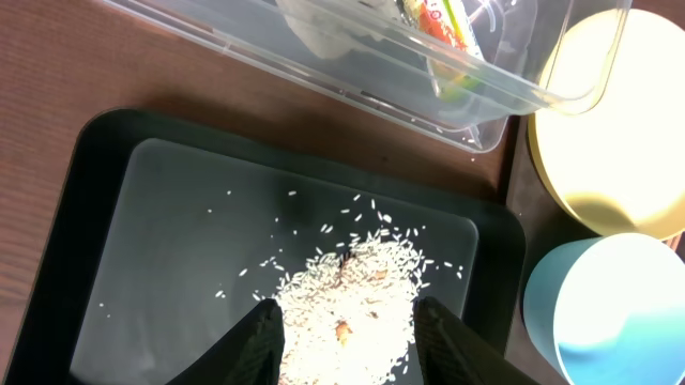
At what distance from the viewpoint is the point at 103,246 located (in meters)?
0.212

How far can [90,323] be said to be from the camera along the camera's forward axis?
0.210 metres

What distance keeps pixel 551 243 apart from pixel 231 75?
27.2 cm

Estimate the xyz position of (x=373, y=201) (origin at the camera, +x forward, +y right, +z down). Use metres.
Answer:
(0.245, 0.020, 0.006)

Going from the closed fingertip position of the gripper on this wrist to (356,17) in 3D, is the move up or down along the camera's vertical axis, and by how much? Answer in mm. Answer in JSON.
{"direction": "up", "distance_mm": 109}

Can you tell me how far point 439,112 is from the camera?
25.0 centimetres

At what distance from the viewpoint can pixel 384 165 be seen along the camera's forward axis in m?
0.254

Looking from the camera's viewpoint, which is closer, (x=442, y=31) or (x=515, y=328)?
(x=442, y=31)

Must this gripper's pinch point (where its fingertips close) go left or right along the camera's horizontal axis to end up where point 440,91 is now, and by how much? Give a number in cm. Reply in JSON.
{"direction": "right", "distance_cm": 5.8}

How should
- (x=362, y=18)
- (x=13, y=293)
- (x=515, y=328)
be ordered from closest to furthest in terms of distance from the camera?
(x=362, y=18)
(x=13, y=293)
(x=515, y=328)

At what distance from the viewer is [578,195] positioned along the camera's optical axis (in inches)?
10.98

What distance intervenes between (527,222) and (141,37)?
305mm

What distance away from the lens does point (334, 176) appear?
23.5cm

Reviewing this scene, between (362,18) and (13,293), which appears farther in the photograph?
(13,293)

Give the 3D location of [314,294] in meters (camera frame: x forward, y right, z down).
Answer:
(0.235, -0.021, 0.068)

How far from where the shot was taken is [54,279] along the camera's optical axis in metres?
0.181

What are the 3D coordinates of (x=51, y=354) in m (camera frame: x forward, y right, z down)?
(0.192, -0.164, 0.090)

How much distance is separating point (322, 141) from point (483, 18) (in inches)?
6.34

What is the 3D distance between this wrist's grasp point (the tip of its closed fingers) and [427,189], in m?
0.145

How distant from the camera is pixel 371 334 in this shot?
0.792 ft

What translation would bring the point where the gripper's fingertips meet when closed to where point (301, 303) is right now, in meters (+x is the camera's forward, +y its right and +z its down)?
(0.138, -0.028, 0.040)

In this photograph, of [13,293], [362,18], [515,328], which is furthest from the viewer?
[515,328]

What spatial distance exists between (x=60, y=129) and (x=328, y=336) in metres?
0.214

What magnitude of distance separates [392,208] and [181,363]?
171 mm

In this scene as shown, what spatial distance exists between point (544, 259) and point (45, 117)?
1.167ft

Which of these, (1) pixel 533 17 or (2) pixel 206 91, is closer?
(2) pixel 206 91

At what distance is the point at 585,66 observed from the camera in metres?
0.178
